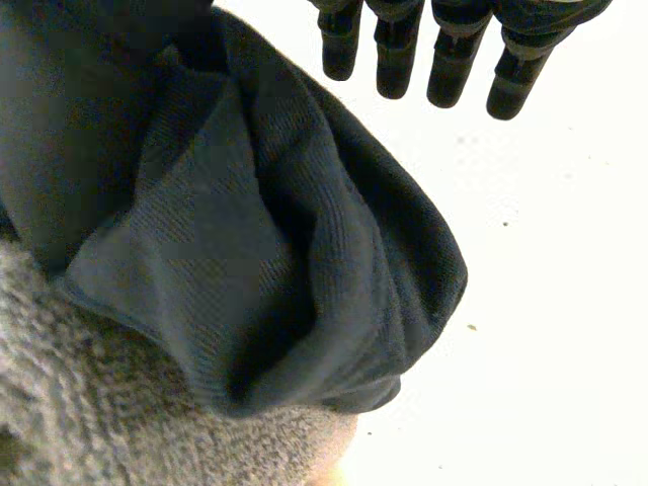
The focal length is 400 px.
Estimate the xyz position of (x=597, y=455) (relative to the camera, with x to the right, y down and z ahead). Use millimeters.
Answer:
(317, 246, 451)

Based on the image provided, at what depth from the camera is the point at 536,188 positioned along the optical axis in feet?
1.74

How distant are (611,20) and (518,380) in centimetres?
53.2

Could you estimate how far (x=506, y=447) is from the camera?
463 mm

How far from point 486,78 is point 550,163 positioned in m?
0.15

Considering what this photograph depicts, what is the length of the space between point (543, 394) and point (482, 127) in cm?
35.5

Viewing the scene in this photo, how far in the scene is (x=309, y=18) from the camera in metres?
0.63

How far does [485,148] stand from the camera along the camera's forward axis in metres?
0.55

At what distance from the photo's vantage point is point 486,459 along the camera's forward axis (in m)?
0.46

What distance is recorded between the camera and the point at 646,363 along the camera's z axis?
467 mm

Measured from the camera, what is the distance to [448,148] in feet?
1.82

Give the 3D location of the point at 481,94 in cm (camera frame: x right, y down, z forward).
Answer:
(23.1, -20.8, 56.9)

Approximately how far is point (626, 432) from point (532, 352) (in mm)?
128

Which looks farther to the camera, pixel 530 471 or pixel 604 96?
pixel 604 96

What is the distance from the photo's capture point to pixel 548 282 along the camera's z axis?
0.50m

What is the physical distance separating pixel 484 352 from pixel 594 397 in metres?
0.13

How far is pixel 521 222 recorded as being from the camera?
521mm

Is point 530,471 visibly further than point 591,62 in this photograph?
No

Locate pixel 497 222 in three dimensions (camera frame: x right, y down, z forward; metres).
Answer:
(0.233, -0.023, 0.524)
